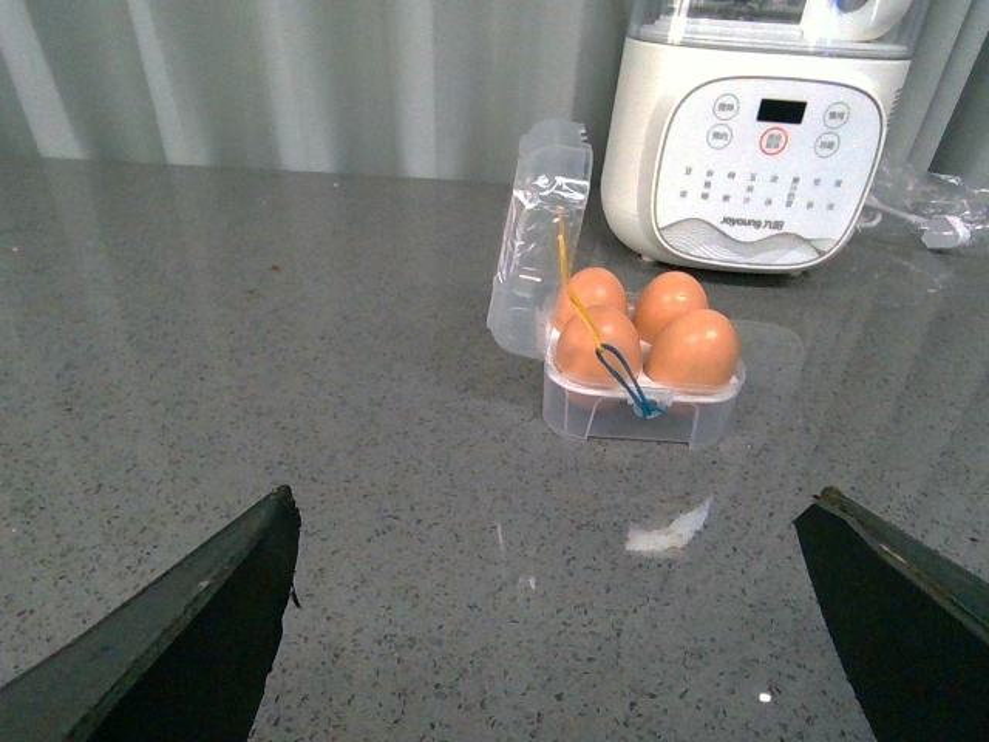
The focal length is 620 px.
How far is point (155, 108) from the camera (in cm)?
71.6
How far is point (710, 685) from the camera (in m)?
0.208
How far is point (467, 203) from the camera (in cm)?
66.3
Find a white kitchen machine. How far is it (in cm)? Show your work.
Position in the image: (753, 107)
Opposite edges: (609, 136), (884, 136)
Apparent size = 884 - 609 = 275 px
Actual size: about 19.9 cm
Depth = focal length * actual size / apparent size = 620 * 19.9 / 275 = 44.9 cm
